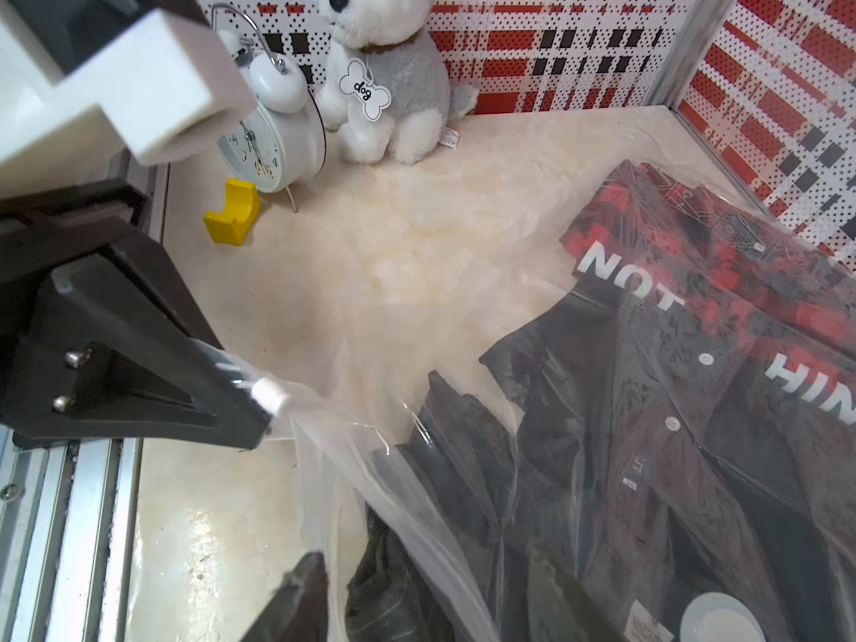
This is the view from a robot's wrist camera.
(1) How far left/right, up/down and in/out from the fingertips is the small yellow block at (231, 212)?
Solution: 205 mm left, 23 mm up and 377 mm forward
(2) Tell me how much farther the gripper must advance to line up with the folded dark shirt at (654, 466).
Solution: 177 mm
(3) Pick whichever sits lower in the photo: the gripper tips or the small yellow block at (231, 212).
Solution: the gripper tips
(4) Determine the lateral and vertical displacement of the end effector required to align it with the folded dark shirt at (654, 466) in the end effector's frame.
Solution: 175 mm right and 120 mm down
